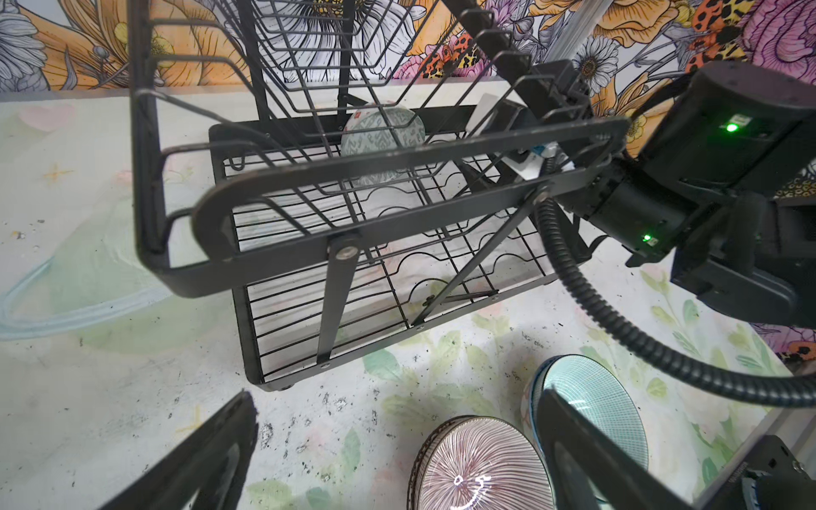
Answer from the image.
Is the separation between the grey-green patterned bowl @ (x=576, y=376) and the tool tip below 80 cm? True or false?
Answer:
true
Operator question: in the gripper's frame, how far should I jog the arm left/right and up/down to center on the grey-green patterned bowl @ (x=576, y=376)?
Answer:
right by 19.9 cm, down by 17.2 cm
